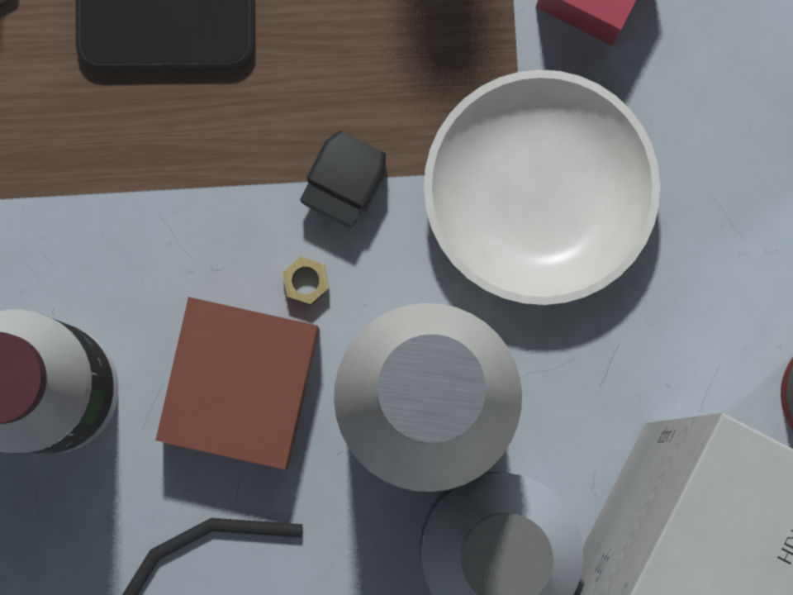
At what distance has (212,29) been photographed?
83.8 cm

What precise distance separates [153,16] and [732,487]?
324 millimetres

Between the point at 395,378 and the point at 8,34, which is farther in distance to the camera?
the point at 8,34

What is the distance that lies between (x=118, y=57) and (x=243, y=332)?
0.388 feet

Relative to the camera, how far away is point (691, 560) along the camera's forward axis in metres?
0.629

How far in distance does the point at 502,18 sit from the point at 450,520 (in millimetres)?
212

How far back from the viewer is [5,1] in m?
0.842

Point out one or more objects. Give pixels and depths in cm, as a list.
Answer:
- block [238, 383]: 81.1 cm
- bottle [428, 397]: 60.5 cm

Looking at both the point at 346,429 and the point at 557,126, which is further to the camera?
the point at 557,126

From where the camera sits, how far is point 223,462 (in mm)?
834

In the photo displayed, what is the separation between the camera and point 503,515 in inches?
28.19

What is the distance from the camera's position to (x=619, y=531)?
73.5 cm

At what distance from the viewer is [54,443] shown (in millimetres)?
760

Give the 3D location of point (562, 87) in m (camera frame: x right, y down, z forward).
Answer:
(0.063, -0.079, 0.828)

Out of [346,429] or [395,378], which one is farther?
[346,429]

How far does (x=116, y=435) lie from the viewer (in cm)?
83.5

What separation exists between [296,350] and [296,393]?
1.6 centimetres

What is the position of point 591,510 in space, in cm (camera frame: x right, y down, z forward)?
(7.4, 8.1, 83.3)
